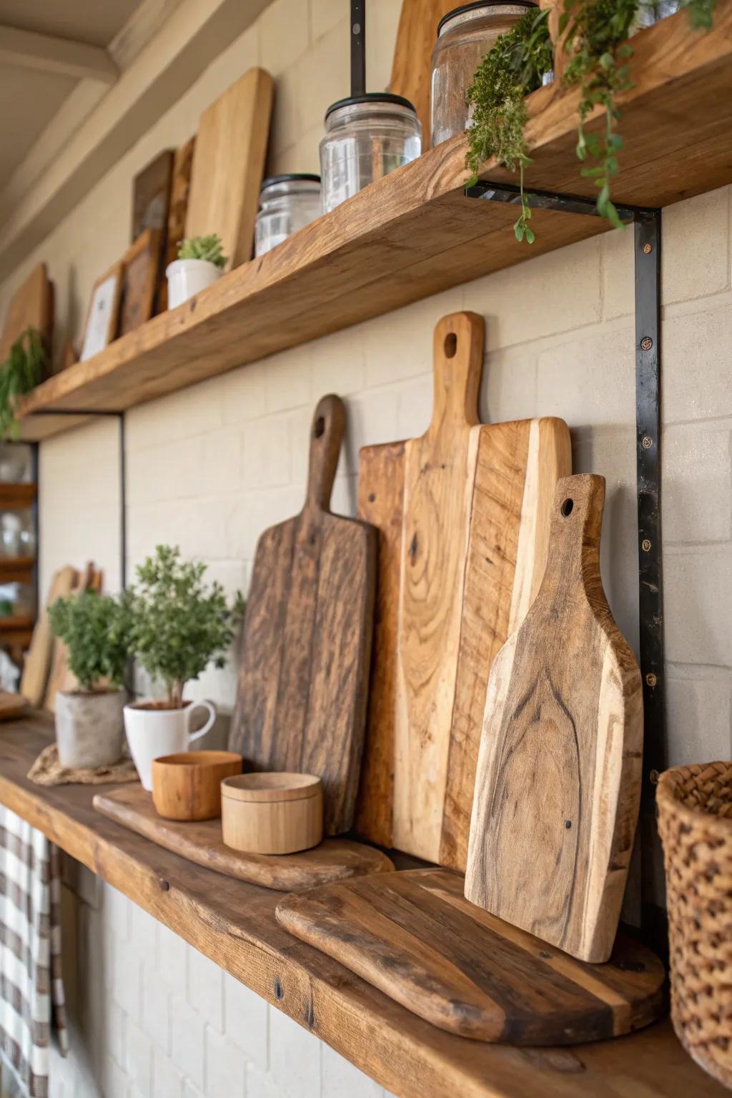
If I drew a straight line from the glass jar at (366, 143) to the wooden lid at (271, 786), how long would it be? Don't use digits.
Sixty-four centimetres
Of the two, the burlap placemat at (80, 776) and the jar lid at (371, 100), which one is farther back?
The burlap placemat
Find the real distance, not the image one, between the small wooden bowl at (272, 813) and the white ceramic pot at (160, 733). Don't use digits.
Thirty centimetres
